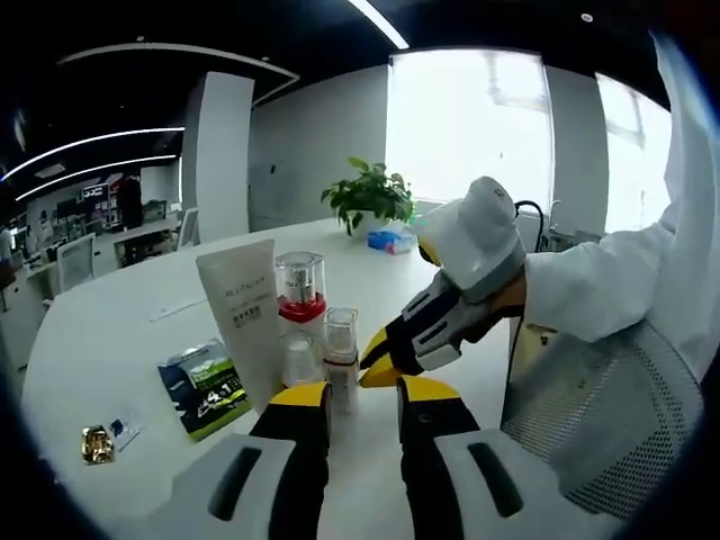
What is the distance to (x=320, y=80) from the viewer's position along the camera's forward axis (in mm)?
2486

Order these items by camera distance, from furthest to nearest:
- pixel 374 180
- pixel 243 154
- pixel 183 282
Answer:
1. pixel 243 154
2. pixel 374 180
3. pixel 183 282

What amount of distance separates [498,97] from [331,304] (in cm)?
259.6

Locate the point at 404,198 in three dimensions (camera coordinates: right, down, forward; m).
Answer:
(0.177, -0.315, 1.009)

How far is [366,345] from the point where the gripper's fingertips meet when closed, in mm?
231

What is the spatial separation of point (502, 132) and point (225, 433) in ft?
8.783

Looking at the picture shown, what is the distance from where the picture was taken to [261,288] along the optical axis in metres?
0.156

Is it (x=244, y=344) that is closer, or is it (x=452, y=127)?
(x=244, y=344)

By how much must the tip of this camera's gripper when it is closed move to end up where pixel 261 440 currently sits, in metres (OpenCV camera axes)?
(-0.031, 0.005, -0.067)

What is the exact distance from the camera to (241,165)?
2608 mm

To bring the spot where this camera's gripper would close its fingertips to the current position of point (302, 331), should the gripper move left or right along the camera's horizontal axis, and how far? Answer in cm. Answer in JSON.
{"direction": "left", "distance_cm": 4.9}

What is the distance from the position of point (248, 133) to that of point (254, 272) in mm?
3321

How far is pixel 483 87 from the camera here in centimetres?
168.5

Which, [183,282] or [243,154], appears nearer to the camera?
[183,282]

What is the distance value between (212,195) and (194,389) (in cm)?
292.9

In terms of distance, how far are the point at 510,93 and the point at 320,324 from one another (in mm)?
2737

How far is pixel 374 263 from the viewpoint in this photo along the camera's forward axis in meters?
0.724

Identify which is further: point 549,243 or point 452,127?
point 452,127

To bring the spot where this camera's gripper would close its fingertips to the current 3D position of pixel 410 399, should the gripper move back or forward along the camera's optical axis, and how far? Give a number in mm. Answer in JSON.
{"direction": "back", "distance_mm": 35}

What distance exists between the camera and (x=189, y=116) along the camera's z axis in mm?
2051

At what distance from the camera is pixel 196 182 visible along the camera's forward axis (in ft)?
7.096

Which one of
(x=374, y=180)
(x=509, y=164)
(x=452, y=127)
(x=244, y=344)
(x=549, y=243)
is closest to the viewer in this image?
(x=244, y=344)

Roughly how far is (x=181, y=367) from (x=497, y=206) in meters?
0.401

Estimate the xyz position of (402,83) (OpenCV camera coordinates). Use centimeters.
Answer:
(43.5, -213.3, 209.6)

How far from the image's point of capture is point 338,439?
7.57 inches

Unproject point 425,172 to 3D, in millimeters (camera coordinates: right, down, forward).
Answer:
(648, -1025, 2309)

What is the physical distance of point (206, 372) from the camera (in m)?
0.247
